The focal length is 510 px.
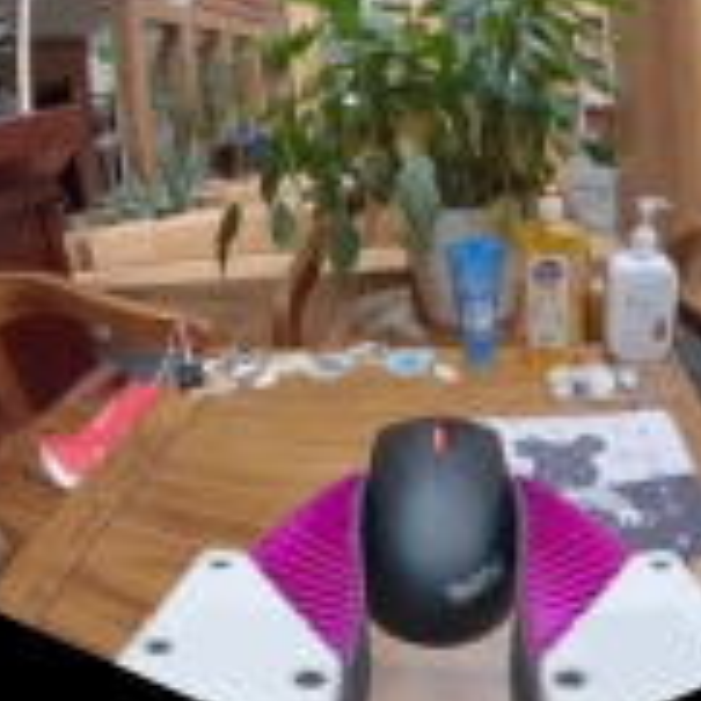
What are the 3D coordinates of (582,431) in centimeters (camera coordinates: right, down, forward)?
(23.0, 8.7, 47.0)

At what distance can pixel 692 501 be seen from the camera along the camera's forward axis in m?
0.346

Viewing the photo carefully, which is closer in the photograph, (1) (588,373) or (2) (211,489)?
(2) (211,489)

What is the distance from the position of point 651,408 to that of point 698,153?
1259 mm

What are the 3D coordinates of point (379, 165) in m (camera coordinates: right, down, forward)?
(0.049, -0.355, 0.931)

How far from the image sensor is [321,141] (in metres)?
1.094

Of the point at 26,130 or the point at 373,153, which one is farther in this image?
the point at 26,130

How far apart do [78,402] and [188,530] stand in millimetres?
815

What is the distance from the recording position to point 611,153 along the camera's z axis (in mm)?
681

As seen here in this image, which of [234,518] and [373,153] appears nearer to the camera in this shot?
[234,518]

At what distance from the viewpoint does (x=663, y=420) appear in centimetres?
45.0

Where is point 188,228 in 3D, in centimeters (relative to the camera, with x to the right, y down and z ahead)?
(-83.8, -58.9, 243.0)

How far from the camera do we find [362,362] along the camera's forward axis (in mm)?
692

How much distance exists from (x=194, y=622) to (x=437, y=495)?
0.072 meters

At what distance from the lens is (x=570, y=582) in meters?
0.091

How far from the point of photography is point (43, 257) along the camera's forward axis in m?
1.565

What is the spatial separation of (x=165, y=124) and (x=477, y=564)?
6420mm

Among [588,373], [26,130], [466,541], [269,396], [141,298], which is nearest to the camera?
[466,541]

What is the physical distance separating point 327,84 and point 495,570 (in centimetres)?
104.0

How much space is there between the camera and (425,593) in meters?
0.117

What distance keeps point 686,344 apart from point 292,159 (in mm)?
1536

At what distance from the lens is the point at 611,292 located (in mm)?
549

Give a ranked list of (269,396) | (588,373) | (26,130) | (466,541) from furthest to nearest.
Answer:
(26,130), (269,396), (588,373), (466,541)
